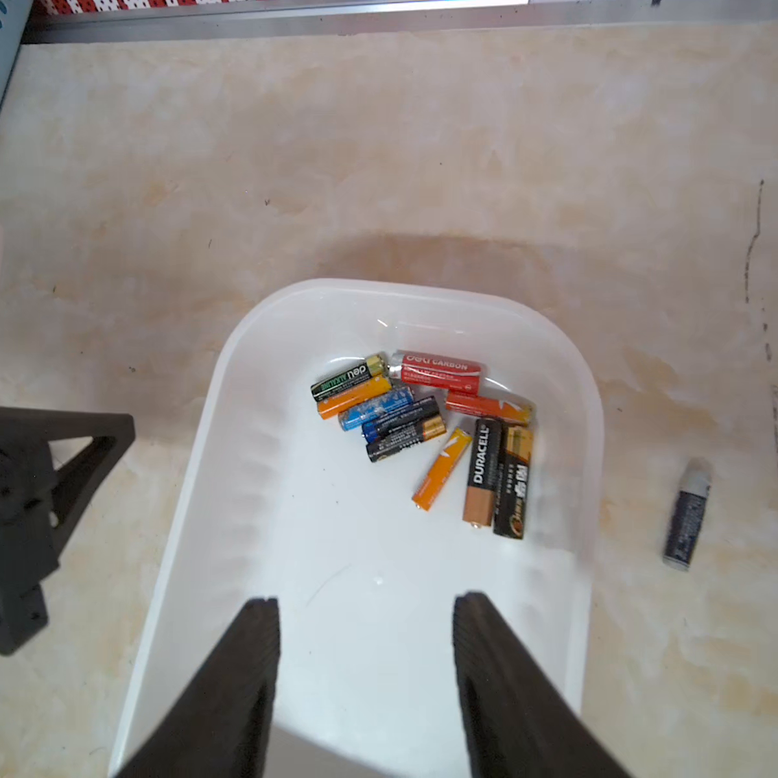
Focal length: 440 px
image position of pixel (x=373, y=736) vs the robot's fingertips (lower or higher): lower
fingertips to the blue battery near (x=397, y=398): 15 cm
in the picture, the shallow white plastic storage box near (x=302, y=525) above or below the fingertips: above
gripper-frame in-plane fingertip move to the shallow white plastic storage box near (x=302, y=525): left: 3 cm, down: 9 cm
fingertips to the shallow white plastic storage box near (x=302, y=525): 15 cm
